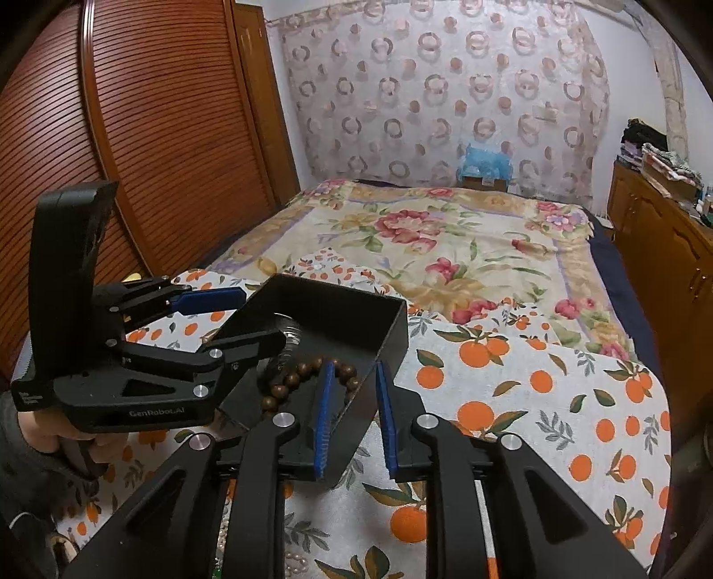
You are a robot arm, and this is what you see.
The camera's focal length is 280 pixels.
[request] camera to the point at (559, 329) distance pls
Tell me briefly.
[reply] 515 millimetres or so.
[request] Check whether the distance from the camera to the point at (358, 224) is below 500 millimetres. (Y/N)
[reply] N
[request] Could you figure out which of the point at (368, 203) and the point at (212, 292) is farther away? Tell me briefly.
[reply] The point at (368, 203) lies farther out.
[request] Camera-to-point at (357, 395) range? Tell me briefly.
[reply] Estimated at 146 millimetres.
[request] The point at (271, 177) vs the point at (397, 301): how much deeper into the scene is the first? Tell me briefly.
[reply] 1038 millimetres farther.
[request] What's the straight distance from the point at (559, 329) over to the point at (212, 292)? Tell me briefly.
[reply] That's roughly 681 millimetres.
